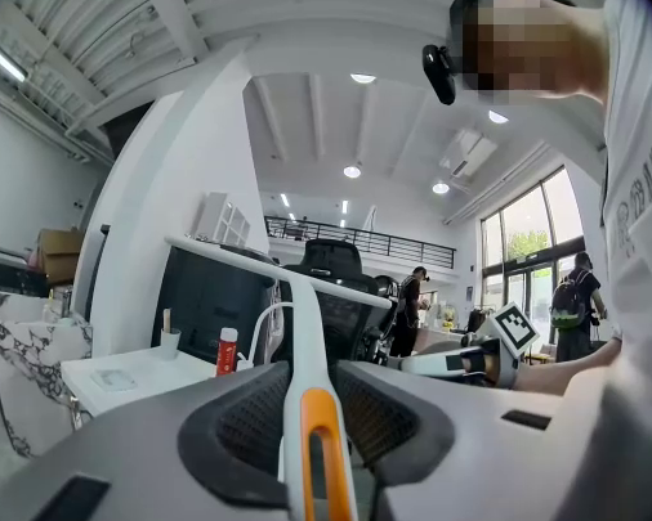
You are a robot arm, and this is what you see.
The handle at 311,368 — depth (meters)?
Answer:
0.10
Can you tell me which is farther away, the surface at 298,113 or the surface at 324,194?
Answer:
surface at 324,194
Can you estimate how far the handle at 311,368 is from the surface at 281,210 (meters)?
Answer:
6.84
Between the surface at 241,241 and the surface at 281,210, which is at greater depth?
Answer:
surface at 281,210
Estimate how far from the lens the surface at 477,202 is. Measure in meters.
Answer:
4.76
How far off is the surface at 259,241 from whoever took this picture (meters)?
Answer:
3.80
